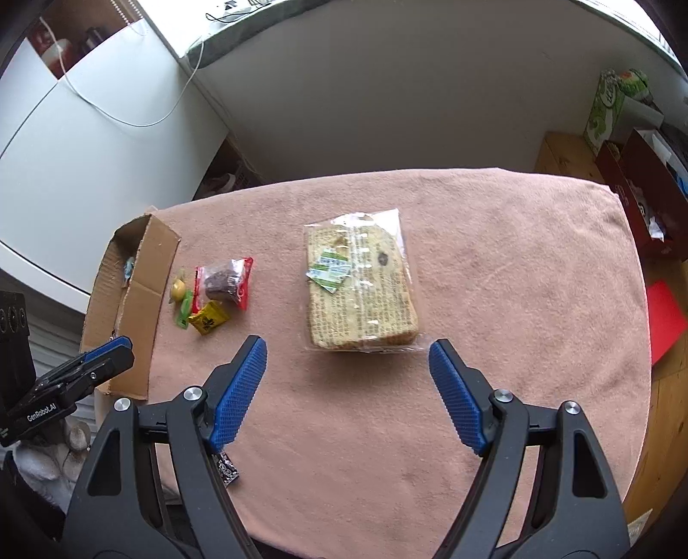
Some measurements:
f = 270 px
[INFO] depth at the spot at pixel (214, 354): 247 mm
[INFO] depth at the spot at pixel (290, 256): 266 mm
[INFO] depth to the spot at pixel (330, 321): 192 mm
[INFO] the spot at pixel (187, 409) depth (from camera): 62 mm
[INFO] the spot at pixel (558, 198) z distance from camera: 200 mm
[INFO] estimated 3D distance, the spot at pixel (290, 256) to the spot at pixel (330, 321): 101 mm
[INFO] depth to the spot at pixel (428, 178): 254 mm
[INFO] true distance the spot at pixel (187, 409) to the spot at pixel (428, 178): 272 mm
